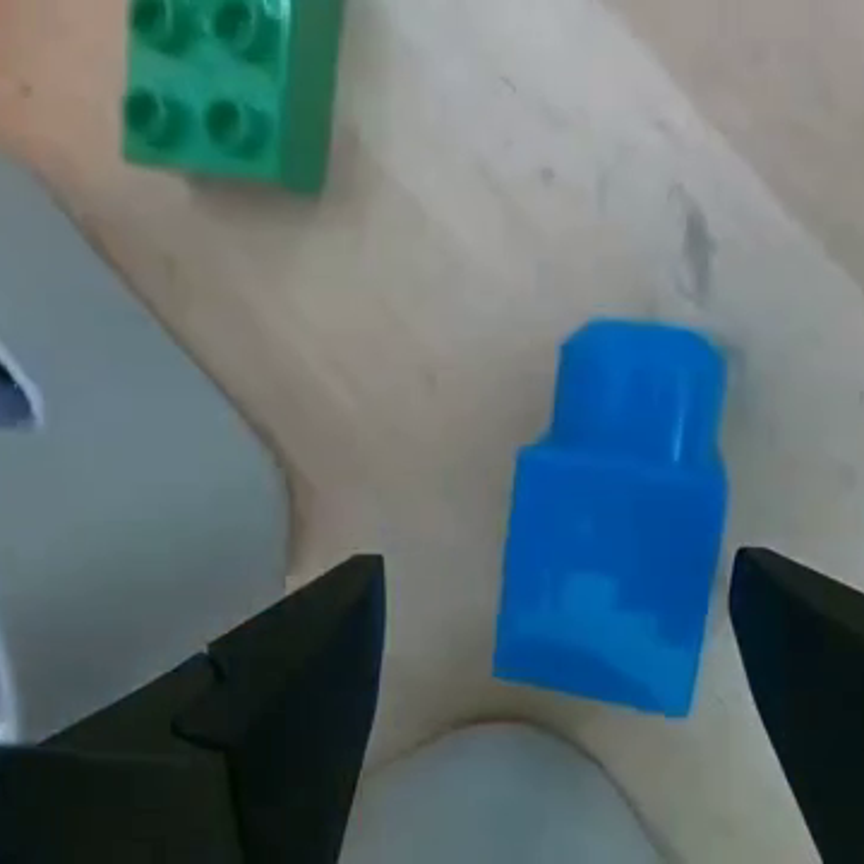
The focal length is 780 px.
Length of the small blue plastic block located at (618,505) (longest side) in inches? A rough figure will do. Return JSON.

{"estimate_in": 2}

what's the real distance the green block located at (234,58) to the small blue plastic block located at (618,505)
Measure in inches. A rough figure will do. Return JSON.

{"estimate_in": 4}

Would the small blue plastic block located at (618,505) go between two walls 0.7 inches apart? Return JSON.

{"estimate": false}

